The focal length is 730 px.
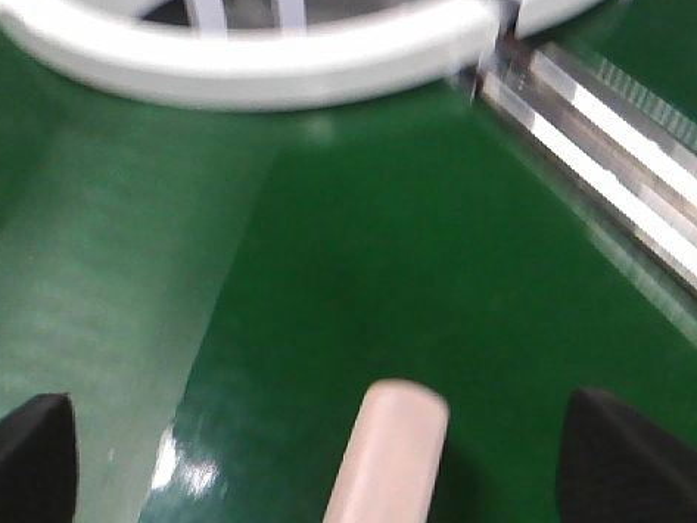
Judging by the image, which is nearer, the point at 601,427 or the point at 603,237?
the point at 601,427

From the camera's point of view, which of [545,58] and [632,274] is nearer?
[632,274]

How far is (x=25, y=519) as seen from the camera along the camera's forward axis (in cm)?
8.5

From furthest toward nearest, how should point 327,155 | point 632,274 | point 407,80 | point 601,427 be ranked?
point 407,80
point 327,155
point 632,274
point 601,427

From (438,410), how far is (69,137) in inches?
13.25

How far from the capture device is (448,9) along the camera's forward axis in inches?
20.23

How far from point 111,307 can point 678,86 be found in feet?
1.348

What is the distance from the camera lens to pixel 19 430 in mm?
99

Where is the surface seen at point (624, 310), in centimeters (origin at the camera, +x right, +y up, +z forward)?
(15.2, -2.7, 41.0)

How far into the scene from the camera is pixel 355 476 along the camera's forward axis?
0.975ft

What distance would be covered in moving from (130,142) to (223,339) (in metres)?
0.177

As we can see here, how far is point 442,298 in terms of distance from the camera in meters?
0.418

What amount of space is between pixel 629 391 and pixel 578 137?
0.188m

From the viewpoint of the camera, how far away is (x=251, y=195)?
46.9 centimetres

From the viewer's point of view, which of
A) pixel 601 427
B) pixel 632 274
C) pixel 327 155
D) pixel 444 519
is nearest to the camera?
pixel 601 427

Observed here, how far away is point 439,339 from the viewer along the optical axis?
0.403 metres

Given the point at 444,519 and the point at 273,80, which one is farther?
the point at 273,80

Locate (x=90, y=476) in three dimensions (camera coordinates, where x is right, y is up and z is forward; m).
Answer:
(-0.131, -0.109, 0.364)

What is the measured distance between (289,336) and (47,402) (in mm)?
299

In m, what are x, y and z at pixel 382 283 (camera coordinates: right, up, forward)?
(0.020, -0.013, 0.426)

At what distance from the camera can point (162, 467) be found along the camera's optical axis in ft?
1.198

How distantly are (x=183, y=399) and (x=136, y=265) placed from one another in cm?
9.8

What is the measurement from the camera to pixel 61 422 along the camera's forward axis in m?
0.107
